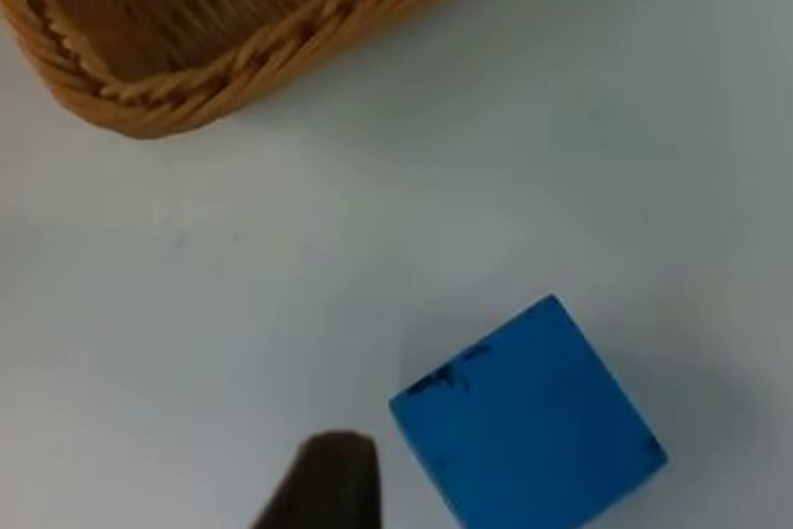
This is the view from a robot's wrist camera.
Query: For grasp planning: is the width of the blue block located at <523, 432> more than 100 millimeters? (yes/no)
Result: No
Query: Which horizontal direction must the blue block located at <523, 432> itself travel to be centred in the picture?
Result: Left
